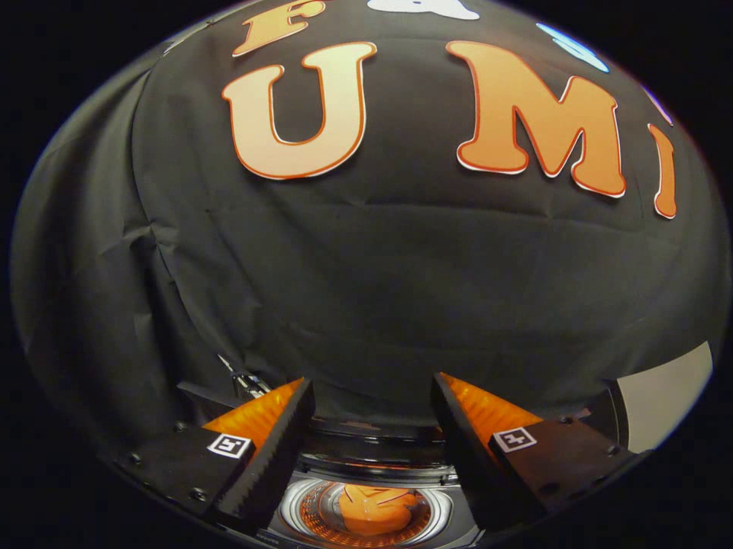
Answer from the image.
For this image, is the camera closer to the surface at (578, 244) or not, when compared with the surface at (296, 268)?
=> yep
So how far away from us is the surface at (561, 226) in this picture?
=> 349 millimeters
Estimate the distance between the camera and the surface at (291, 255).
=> 528 millimeters
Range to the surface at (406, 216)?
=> 418 millimeters
